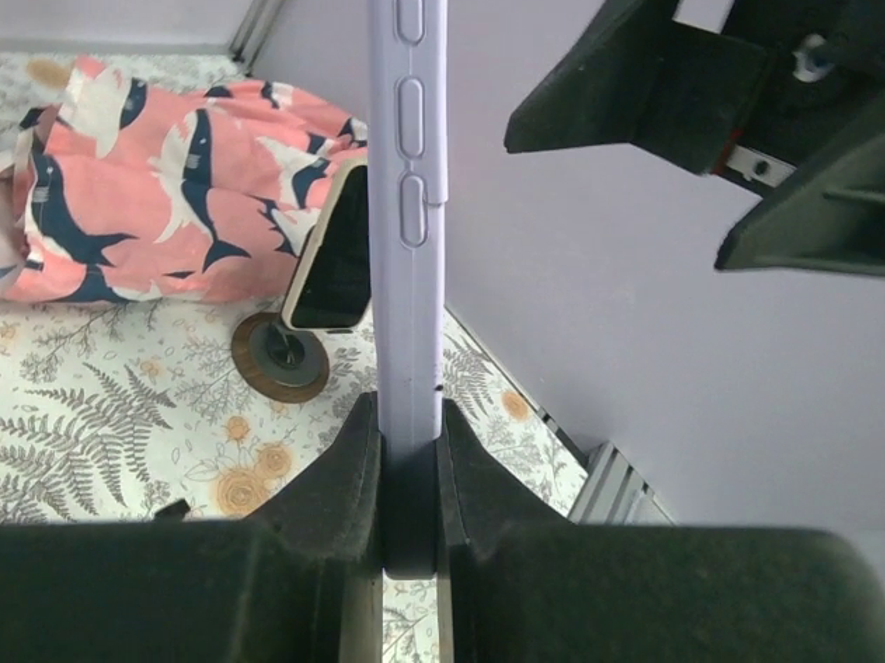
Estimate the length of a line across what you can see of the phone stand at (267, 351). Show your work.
Real size ≈ 9.2 cm
Edges: (235, 333), (324, 385)
Apparent size = √((324 - 235)² + (385 - 333)²) = 103 px
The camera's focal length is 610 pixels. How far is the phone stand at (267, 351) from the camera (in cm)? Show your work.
Distance = focal length × real size / apparent size = 610 × 9.2 / 103 = 54.5 cm
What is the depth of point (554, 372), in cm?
80.3
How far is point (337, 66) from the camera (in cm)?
79.3
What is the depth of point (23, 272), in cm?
39.9
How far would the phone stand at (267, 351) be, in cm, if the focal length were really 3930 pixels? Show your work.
Distance = focal length × real size / apparent size = 3930 × 9.2 / 103 = 351.0 cm
